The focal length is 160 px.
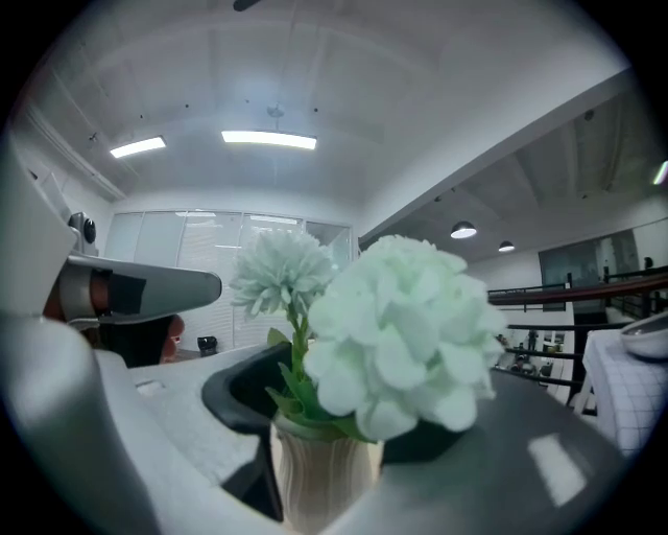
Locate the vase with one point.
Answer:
[323, 470]

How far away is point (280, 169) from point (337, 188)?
1284 millimetres

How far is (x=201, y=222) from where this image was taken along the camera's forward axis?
2.335 meters

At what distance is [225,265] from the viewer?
2.359 meters

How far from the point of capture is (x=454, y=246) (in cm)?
602.1

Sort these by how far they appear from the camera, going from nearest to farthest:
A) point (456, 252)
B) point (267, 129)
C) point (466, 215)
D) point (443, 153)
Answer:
point (443, 153)
point (267, 129)
point (466, 215)
point (456, 252)

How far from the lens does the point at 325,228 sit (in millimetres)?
3173

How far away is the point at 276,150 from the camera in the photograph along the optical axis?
8.190ft

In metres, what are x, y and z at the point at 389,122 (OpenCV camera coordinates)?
(0.913, -2.397, 2.011)

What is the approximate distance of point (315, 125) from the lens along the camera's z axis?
2092 mm

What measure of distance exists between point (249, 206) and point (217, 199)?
699mm

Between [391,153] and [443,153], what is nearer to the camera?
[443,153]

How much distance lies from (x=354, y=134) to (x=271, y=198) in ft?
6.279

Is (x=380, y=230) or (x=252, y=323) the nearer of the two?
(x=252, y=323)

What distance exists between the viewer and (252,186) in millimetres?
2708

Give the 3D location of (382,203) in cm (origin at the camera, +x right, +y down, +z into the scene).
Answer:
(79.0, -105.2, 246.5)

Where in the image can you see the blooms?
(401, 335)

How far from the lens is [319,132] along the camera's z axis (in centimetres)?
221.3

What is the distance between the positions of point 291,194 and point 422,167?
2.346 meters
